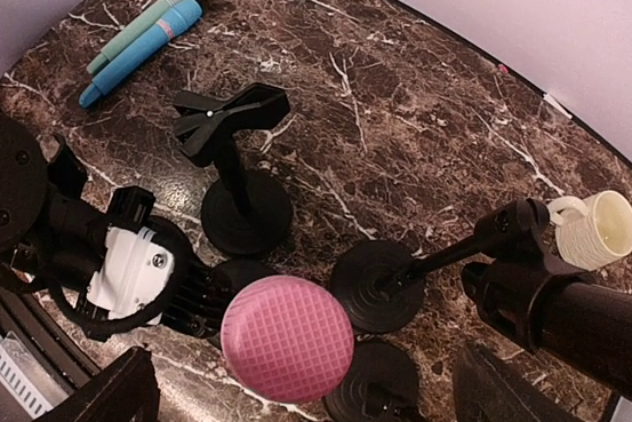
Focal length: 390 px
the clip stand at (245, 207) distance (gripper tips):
34.4 cm
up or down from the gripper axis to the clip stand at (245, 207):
down
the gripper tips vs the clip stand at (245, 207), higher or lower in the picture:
lower
